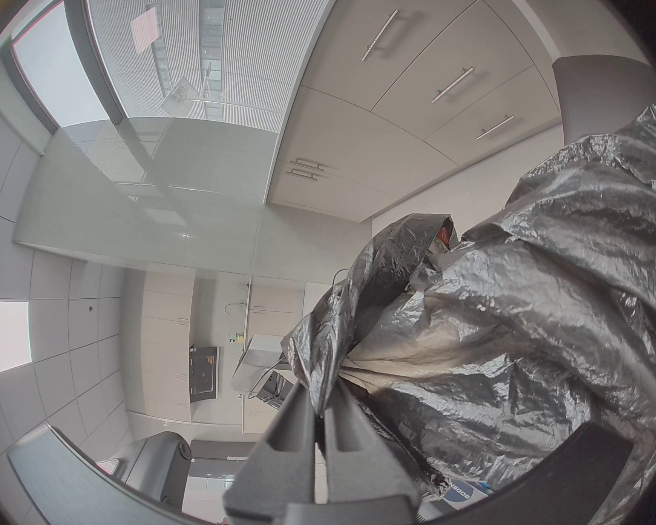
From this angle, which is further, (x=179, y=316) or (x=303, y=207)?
(x=179, y=316)

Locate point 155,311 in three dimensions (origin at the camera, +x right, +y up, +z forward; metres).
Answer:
(-2.361, -0.645, 2.031)

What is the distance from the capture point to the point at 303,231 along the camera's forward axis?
1.211 meters

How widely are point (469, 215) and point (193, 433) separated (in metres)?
4.179

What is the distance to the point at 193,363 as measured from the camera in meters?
2.207

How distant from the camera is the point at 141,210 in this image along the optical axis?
0.829 metres

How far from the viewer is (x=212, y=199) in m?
1.007

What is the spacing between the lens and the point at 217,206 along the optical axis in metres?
1.016

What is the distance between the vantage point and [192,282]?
91.16 inches

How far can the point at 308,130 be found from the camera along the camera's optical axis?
23.76 inches

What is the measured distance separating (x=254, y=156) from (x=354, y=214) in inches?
29.98

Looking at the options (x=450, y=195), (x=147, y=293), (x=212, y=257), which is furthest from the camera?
(x=147, y=293)

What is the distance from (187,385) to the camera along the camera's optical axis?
6.710 feet

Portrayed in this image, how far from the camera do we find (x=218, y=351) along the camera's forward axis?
2.474 metres

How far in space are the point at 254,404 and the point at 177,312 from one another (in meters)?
1.673

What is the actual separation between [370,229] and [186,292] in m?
2.482

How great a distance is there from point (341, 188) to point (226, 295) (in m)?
2.469

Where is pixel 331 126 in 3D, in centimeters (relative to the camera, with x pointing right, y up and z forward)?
(1.5, 45.7, 58.4)

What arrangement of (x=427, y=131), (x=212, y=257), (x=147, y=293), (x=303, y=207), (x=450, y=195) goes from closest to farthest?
(x=427, y=131) < (x=450, y=195) < (x=212, y=257) < (x=303, y=207) < (x=147, y=293)

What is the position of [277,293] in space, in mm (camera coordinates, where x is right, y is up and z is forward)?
(-683, -422, 2554)

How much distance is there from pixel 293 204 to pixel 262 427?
2987 millimetres

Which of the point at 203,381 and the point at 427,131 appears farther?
the point at 203,381

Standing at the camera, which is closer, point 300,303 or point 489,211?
point 489,211
